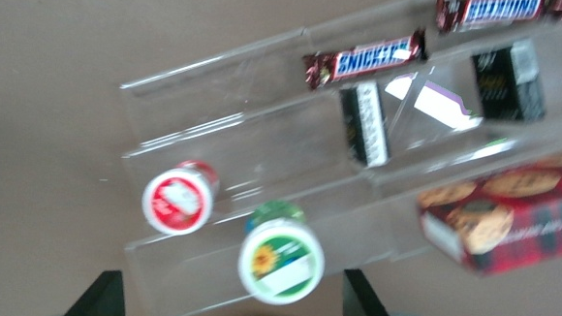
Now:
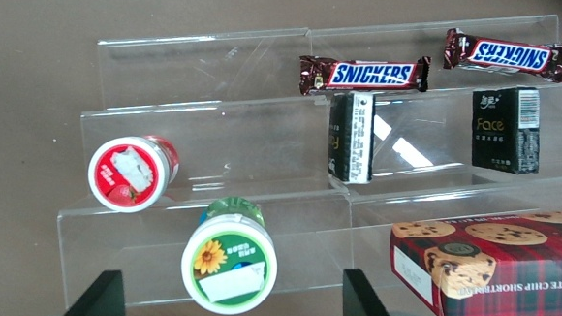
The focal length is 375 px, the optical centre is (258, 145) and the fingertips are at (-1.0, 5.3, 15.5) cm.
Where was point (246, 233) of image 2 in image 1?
[289, 234]
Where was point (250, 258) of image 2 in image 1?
[297, 253]
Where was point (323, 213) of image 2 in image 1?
[354, 196]
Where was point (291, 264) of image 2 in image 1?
[335, 246]
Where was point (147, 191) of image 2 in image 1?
[197, 213]
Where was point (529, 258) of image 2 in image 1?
[542, 204]
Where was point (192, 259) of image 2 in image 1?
[249, 264]
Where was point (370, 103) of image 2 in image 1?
[374, 90]
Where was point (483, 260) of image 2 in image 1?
[500, 214]
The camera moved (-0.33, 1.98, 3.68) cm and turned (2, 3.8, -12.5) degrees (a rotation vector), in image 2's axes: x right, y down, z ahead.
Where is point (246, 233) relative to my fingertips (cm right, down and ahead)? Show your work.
In image 1: (289, 234)
Lens distortion: small
Corrected for the turn = (289, 234) rotated by (-2, -3.8, 12.5) degrees = (243, 250)
Shift in y = 250 − 233 = 17 px
Pixels from centre = 250 − 145 = 105 px
Depth = (focal length × move down − pixels from centre × move ahead) / shift = (375 × 1.98 − 105 × 3.68) / 17 = (742.5 − 386.4) / 17 = 356.1 / 17 = 20.9 cm
Right of the camera = (x − centre x) × depth / focal length = (246 − 258) × 20.9 / 375 = -0.7 cm
Down from the camera = (y − centre y) × depth / focal length = (233 − 145) × 20.9 / 375 = 4.9 cm
Offset = (right, down, depth) − fingertips = (-0.7, 4.9, 20.9) − (-1.0, 5.3, 15.5) = (0.3, -0.4, 5.4) cm
Between the fingers? no
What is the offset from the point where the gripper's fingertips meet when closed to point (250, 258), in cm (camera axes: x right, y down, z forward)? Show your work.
In image 1: (297, 253)
Lens distortion: small, but the parallax is too slight for a reliable depth
Depth ≈ 21.2 cm
Right of the camera = (x − centre x) × depth / focal length = (250 − 258) × 21.2 / 375 = -0.5 cm
Down from the camera = (y − centre y) × depth / focal length = (258 − 145) × 21.2 / 375 = 6.4 cm
Offset = (right, down, depth) − fingertips = (-0.5, 6.4, 21.2) − (-1.0, 5.3, 15.5) = (0.5, 1.1, 5.7) cm
Between the fingers? no
